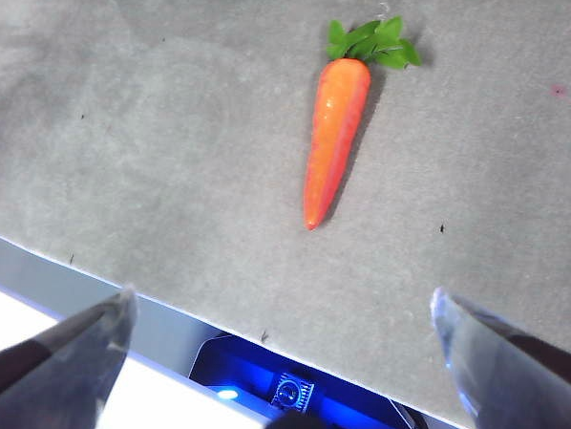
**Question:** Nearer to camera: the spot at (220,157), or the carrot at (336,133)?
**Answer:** carrot at (336,133)

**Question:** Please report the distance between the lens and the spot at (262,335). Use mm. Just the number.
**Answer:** 350

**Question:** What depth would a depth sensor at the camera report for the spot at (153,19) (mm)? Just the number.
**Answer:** 475

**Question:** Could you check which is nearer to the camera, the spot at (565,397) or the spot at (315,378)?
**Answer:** spot at (565,397)

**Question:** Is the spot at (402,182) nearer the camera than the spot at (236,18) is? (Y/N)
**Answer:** Y

